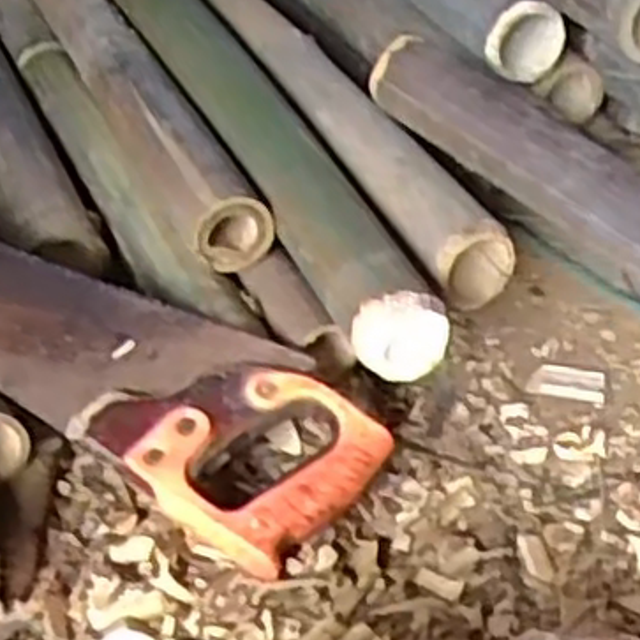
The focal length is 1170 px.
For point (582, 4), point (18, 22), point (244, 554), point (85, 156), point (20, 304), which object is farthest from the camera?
point (18, 22)

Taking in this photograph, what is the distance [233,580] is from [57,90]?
52.1cm

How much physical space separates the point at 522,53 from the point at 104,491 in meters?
0.47

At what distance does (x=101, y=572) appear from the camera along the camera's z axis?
2.078 feet

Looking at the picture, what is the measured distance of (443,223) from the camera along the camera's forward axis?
2.387 feet

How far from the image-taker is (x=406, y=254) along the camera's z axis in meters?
0.73

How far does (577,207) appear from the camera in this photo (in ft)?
2.51

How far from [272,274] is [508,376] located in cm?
17.2

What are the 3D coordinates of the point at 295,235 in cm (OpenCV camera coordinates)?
(-1.6, -5.4, 74.6)

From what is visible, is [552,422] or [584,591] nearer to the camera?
[584,591]

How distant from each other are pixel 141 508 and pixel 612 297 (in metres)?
0.39

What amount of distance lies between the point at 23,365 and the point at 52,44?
17.61 inches

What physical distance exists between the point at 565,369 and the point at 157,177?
0.31 metres

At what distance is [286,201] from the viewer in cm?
75.3

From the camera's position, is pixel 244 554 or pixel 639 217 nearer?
pixel 244 554

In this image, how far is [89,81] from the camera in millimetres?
942

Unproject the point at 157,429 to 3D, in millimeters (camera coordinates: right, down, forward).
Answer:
(-90, 61, 654)

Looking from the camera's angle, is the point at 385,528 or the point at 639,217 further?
the point at 639,217

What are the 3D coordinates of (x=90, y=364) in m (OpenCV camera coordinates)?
(-0.134, 0.026, 0.690)

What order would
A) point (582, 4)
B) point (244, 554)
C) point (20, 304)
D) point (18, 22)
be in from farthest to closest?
1. point (18, 22)
2. point (582, 4)
3. point (20, 304)
4. point (244, 554)

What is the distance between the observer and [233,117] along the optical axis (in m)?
0.84

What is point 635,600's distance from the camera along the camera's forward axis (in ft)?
2.04

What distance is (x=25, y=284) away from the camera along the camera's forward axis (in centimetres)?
71.5
